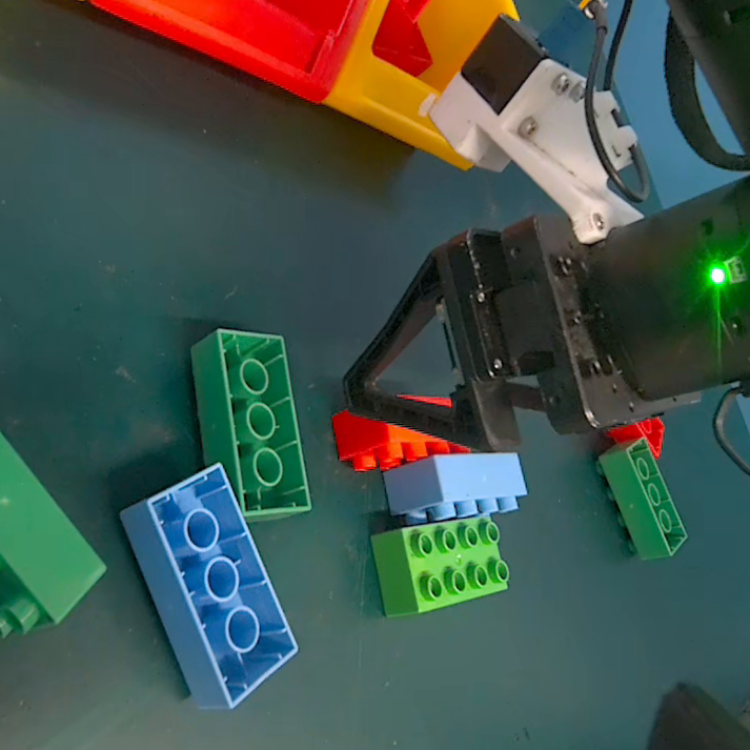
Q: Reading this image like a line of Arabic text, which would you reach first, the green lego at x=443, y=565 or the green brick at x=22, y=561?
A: The green lego.
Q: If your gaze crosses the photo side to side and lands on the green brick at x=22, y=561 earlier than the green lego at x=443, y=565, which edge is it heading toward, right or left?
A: Right.
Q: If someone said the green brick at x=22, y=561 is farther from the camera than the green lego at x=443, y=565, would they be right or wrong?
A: Wrong.
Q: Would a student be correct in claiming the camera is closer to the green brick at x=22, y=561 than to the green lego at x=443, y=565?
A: Yes.
